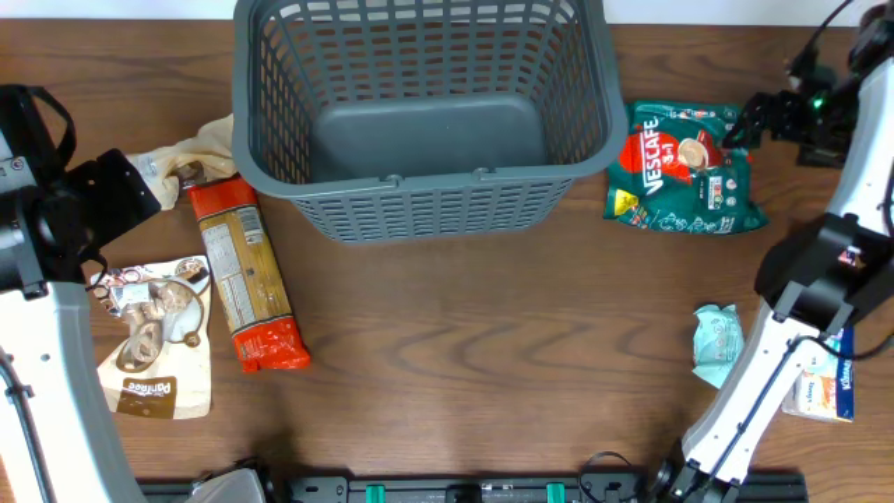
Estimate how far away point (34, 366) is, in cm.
36.8
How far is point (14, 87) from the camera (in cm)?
43.6
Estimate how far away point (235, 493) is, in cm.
62.2
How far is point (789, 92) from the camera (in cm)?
77.5
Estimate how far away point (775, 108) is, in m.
0.77
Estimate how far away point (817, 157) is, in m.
0.78
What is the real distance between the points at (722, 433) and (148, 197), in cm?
61.7
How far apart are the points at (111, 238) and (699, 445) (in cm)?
61.9
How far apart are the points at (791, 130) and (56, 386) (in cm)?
78.3
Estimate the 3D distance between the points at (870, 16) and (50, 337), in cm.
84.2
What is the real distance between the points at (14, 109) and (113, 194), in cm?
12.8
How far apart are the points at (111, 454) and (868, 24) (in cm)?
83.6
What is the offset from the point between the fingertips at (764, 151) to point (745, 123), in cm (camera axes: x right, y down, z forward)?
-4.5, -3.0, -3.9
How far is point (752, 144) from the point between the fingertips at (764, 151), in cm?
9.7
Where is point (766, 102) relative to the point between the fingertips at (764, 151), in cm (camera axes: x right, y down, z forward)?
-3.6, -4.9, -7.6
